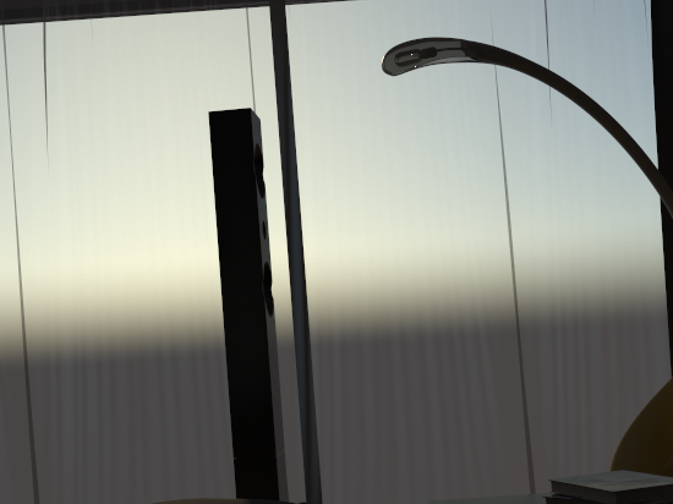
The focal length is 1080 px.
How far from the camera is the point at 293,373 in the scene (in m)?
4.79

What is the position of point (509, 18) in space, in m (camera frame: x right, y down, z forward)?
(0.78, -1.05, 4.90)

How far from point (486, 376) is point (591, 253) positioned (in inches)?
28.6

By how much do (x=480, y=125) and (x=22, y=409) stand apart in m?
2.40

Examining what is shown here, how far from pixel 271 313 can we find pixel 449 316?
2.99m

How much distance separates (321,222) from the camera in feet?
15.9

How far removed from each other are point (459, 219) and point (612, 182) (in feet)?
2.36

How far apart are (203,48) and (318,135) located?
637 millimetres

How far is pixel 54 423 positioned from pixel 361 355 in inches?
54.7

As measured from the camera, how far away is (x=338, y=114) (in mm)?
4899

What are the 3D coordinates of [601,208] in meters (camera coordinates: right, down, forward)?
(1.18, -0.19, 4.78)

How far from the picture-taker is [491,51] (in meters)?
3.37

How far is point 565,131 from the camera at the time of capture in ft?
15.9

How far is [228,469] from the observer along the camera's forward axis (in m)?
4.75

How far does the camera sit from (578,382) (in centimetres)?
474

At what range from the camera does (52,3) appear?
194 inches

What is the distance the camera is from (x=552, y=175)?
4.79 meters

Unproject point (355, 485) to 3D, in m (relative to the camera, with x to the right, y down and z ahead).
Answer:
(0.08, 1.03, 4.71)
